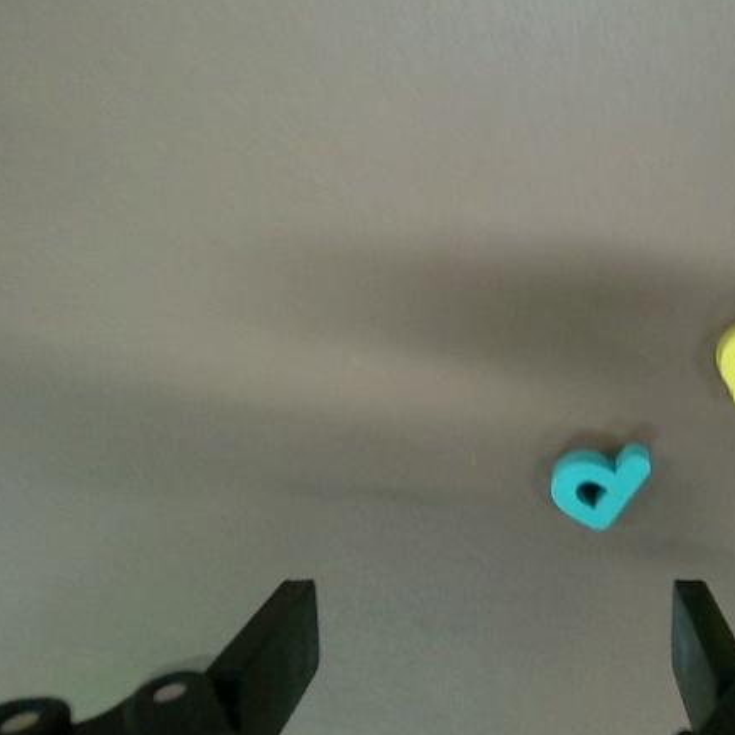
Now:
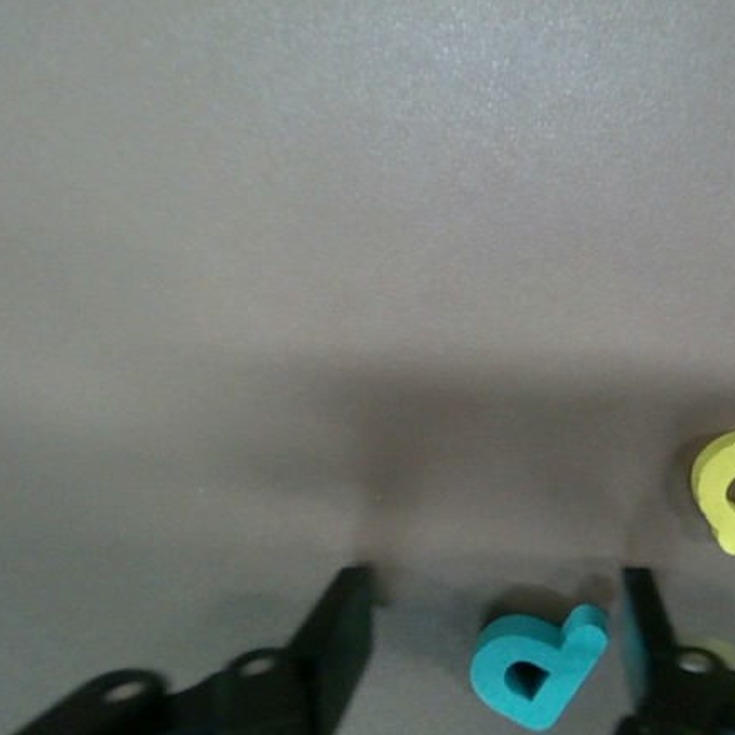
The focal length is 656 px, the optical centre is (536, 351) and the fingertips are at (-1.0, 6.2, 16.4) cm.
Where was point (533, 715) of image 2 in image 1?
[595, 519]
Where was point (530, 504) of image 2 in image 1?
[593, 370]
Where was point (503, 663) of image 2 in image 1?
[574, 483]
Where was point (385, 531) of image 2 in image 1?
[483, 387]
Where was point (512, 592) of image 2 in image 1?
[580, 432]
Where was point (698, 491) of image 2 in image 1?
[720, 362]
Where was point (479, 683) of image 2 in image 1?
[557, 496]
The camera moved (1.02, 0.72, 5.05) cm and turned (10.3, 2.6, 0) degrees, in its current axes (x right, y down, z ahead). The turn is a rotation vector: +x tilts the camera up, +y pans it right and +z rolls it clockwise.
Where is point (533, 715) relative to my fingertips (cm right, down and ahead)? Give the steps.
In image 1: (595, 519)
Lens distortion: small
Without the rotation = (595, 519) rotated by (-10.3, -2.6, 0) degrees = (568, 651)
Shift in y = 651 − 715 = -64 px
Pixels from centre = 651 − 351 = 300 px
Depth = (focal length × move down − pixels from centre × move ahead) / shift = (656 × 0.72 − 300 × 5.05) / (-64) = (472.32 − 1515) / (-64) = -1042.68 / (-64) = 16.3 cm
Right of the camera = (x − centre x) × depth / focal length = (533 − 536) × 16.3 / 656 = -0.1 cm
Down from the camera = (y − centre y) × depth / focal length = (715 − 351) × 16.3 / 656 = 9.0 cm
From the fingertips = (right, down, depth) − fingertips = (-0.1, 9.0, 16.3) − (-1.0, 6.2, 16.4) = (0.9, 2.8, -0.1) cm
Between the fingers? no
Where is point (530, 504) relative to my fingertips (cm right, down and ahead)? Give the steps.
In image 1: (593, 370)
Lens distortion: small
Without the rotation = (593, 370) rotated by (-10.3, -2.6, 0) degrees = (564, 490)
Shift in x = 564 − 530 = 34 px
Pixels from centre = 564 − 536 = 28 px
Depth = (focal length × move right − pixels from centre × move ahead) / shift = (656 × 1.02 − 28 × 5.05) / 34 = (669.12 − 141.4) / 34 = 527.72 / 34 = 15.5 cm
Right of the camera = (x − centre x) × depth / focal length = (530 − 536) × 15.5 / 656 = -0.1 cm
Down from the camera = (y − centre y) × depth / focal length = (504 − 351) × 15.5 / 656 = 3.6 cm
From the fingertips = (right, down, depth) − fingertips = (-0.1, 3.6, 15.5) − (-1.0, 6.2, 16.4) = (0.9, -2.6, -0.9) cm
Between the fingers? no
